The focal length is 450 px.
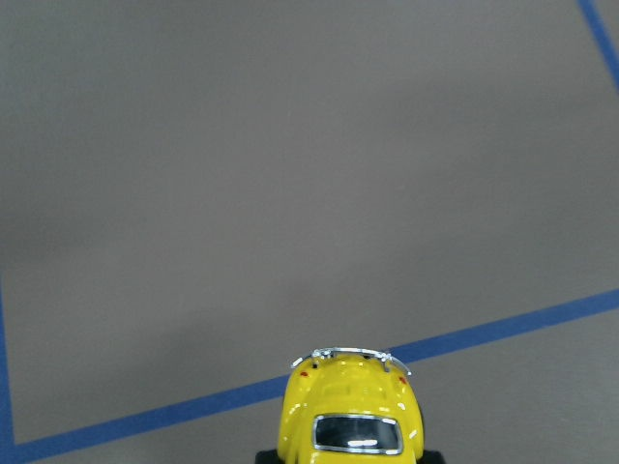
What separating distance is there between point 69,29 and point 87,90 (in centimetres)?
5.3

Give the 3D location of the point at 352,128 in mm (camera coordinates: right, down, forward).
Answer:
(29, -69, 299)

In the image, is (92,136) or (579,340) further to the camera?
(92,136)

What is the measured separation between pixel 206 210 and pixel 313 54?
0.134 metres

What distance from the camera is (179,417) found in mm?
249

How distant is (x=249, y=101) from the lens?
0.997ft

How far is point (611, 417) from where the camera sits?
0.811 ft

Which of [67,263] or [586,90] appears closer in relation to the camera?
[67,263]

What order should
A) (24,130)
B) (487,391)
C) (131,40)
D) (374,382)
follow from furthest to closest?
1. (131,40)
2. (24,130)
3. (487,391)
4. (374,382)

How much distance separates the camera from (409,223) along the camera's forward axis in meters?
0.283

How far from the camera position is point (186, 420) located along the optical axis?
24.7 cm

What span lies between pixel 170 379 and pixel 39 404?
0.072m

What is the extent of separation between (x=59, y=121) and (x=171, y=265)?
12.5 centimetres

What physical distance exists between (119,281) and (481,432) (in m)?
0.225

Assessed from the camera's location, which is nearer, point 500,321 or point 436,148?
point 500,321

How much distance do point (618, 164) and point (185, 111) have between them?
0.290 m

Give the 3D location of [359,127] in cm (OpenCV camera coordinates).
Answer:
(3.3, -6.9, 30.0)

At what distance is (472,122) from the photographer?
11.85 inches

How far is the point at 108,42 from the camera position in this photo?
0.313m

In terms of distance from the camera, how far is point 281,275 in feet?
0.900

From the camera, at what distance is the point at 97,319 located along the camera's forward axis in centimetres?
26.1

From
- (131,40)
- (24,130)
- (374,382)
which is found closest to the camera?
(374,382)

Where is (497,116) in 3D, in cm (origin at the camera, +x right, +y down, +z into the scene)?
(12.7, -7.7, 30.2)
